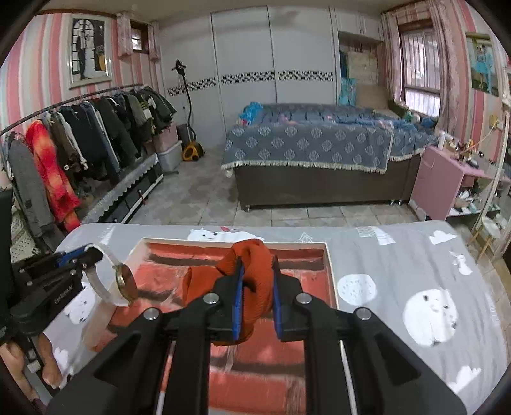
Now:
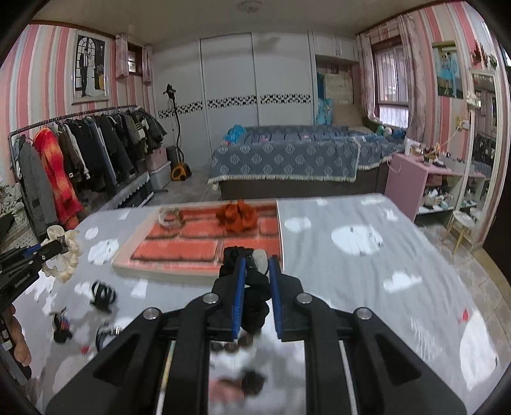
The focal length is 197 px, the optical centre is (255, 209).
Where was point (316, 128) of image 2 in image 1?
[339, 109]
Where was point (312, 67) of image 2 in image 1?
[334, 44]
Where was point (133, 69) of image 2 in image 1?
[139, 47]
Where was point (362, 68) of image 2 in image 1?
[388, 49]
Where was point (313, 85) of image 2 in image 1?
[336, 63]
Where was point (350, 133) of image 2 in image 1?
[375, 116]
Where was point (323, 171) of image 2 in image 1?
[351, 159]
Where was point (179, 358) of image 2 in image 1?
on the gripper
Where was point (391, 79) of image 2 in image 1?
[419, 62]
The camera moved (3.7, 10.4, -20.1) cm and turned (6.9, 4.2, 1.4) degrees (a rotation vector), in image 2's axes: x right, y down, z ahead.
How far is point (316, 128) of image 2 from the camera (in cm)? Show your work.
In image 1: (339, 109)
Lens distortion: too large to triangulate
Depth by eye ~ 308.1 cm
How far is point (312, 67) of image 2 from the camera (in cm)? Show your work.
In image 1: (334, 44)
Lens distortion: too large to triangulate
Depth by eye ~ 276.1 cm
